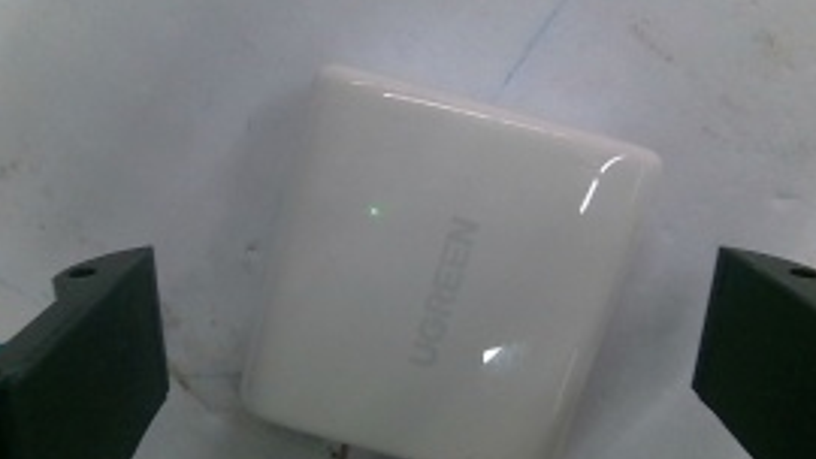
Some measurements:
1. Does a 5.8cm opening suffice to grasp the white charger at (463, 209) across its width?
yes
